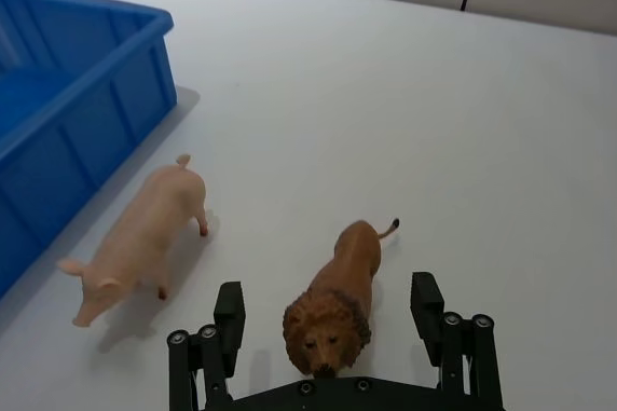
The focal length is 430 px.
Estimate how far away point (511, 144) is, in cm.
32.5
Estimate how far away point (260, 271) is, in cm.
24.2
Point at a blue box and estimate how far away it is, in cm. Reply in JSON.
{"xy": [56, 127], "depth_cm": 22.8}
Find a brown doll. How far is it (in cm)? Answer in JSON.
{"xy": [325, 322], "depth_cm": 15.8}
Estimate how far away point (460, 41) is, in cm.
43.2
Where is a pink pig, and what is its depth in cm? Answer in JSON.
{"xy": [131, 254], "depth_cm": 19.5}
